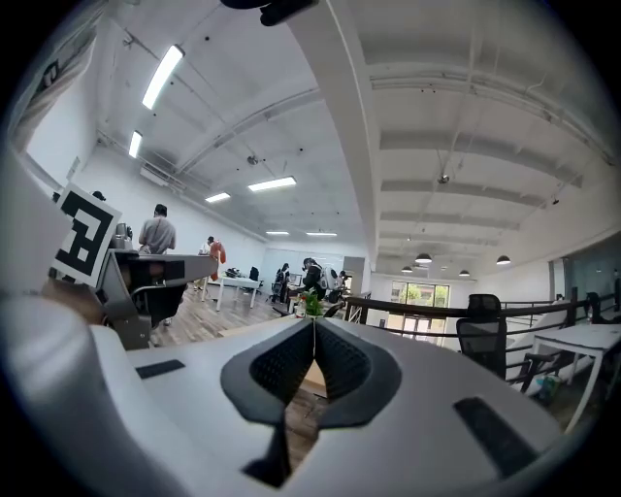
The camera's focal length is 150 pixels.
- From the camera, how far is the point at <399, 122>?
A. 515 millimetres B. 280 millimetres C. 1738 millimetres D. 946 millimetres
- C.
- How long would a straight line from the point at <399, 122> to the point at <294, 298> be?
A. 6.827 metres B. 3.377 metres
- B.
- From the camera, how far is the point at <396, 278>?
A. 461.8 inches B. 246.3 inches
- B.
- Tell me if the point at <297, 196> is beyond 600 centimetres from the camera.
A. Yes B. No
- B.
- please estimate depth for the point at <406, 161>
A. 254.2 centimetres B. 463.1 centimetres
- A.
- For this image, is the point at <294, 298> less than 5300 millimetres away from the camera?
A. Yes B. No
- A.
